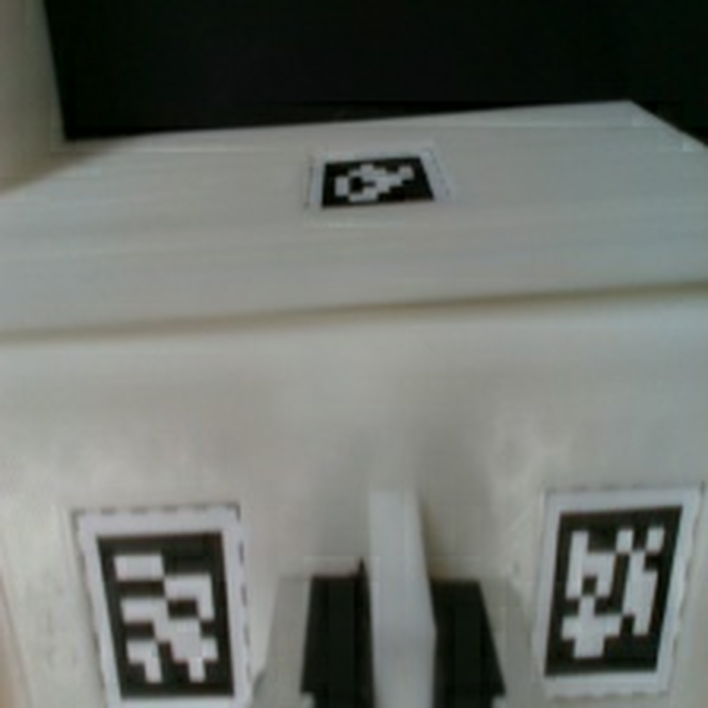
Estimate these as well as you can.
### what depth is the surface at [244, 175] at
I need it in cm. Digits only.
9.1

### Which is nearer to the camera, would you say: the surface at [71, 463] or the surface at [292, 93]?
surface at [71, 463]

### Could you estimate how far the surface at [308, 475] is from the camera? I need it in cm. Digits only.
7.1

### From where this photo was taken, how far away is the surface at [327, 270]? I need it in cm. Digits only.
7.6

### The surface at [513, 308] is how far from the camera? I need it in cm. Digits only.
7.3

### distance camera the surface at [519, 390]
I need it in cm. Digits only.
7.5

